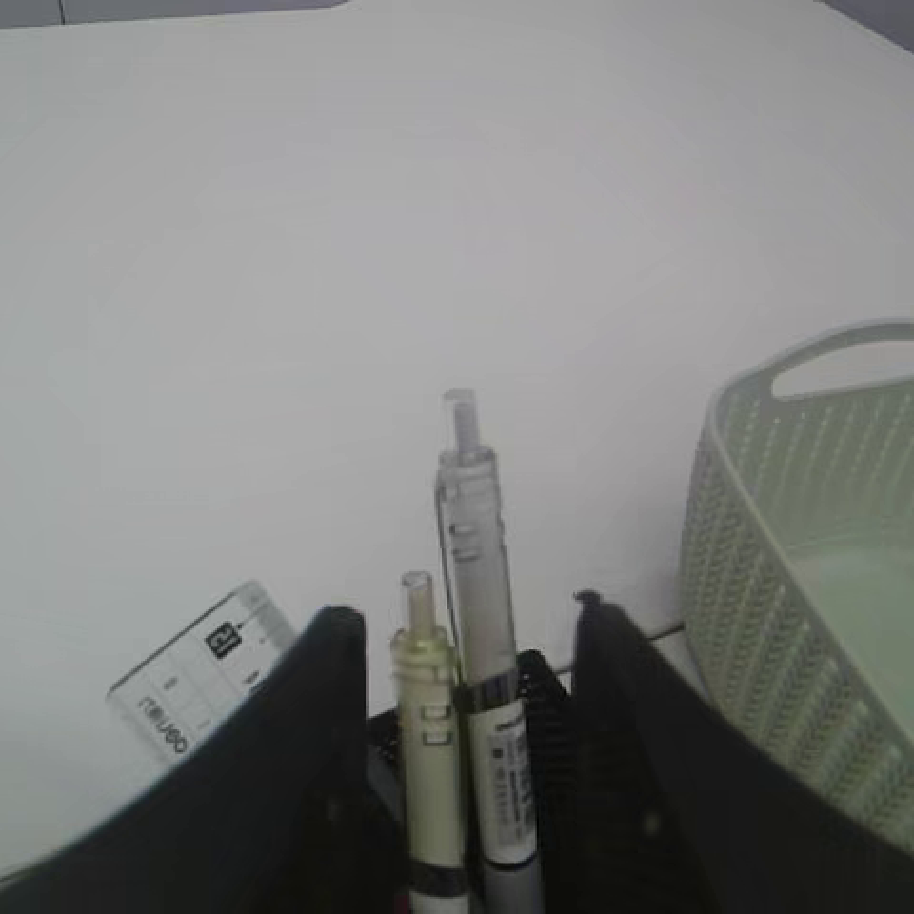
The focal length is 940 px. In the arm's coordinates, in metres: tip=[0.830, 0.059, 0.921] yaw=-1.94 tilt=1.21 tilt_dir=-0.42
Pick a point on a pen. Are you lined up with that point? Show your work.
Pen: at (501, 867)
Where the gripper would land if it went straight down: (420, 890)
Gap right in the image ~ 0.014 m
Gap up in the image ~ 0.004 m
Image right, in the arm's axes = (cos(yaw), sin(yaw)) = (cos(-1.94), sin(-1.94)) = (-0.361, -0.933)
Image up, in the arm's axes = (-sin(yaw), cos(yaw)) = (0.933, -0.361)
Move = gap right * image right + gap up * image up = 0.014 * (-0.361, -0.933) + 0.004 * (0.933, -0.361) = (-0.001, -0.015) m
New position = tip + move = (0.830, 0.059) + (-0.001, -0.015) = (0.829, 0.044) m
Length of the move = sqrt((-0.001)**2 + (-0.015)**2) = 0.015 m
Lined up (within 0.02 m)? 0.015 < 0.02, so yes
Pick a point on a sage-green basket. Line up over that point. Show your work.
Sage-green basket: at (874, 534)
Where the gripper would land if it went straight down: (420, 890)
Gap right in the image ~ 0.178 m
Gap up in the image ~ 0.173 m
Image right, in the arm's axes = (cos(yaw), sin(yaw)) = (cos(-1.94), sin(-1.94)) = (-0.361, -0.933)
Image up, in the arm's axes = (-sin(yaw), cos(yaw)) = (0.933, -0.361)
Move = gap right * image right + gap up * image up = 0.178 * (-0.361, -0.933) + 0.173 * (0.933, -0.361) = (0.097, -0.229) m
New position = tip + move = (0.830, 0.059) + (0.097, -0.229) = (0.927, -0.170) m
Length of the move = sqrt(0.097**2 + (-0.229)**2) = 0.249 m
Lined up before the move (within 0.02 m)? 0.249 >= 0.02, so no
